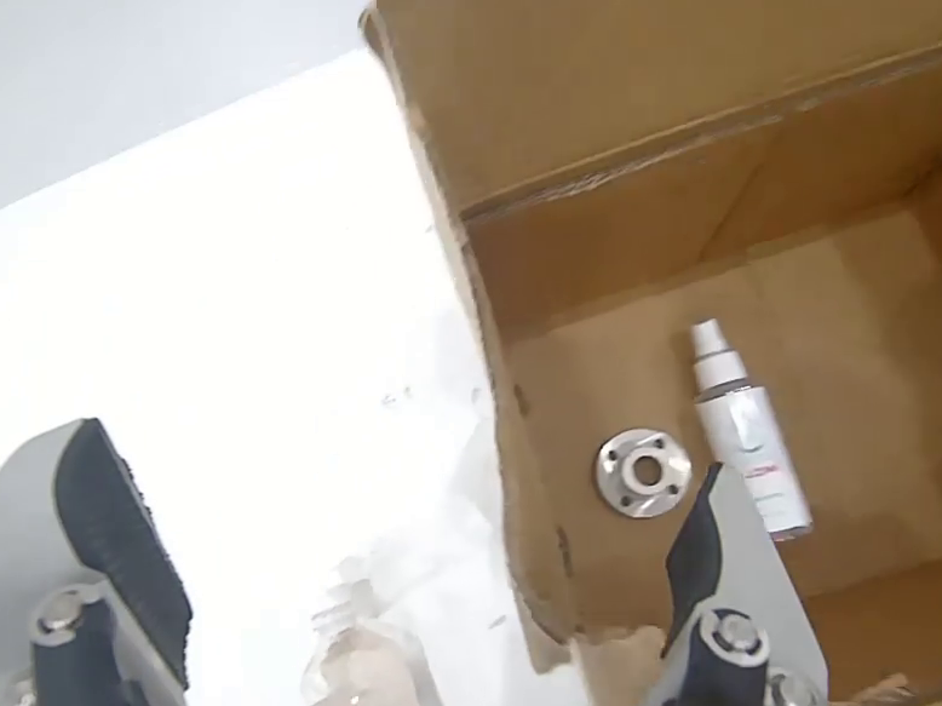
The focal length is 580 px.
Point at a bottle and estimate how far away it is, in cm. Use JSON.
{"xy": [733, 409], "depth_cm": 34.9}
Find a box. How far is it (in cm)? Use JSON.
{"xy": [803, 73], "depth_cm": 23.6}
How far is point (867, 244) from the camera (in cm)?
37.2
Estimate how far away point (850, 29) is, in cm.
22.1
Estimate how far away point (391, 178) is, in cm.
45.0
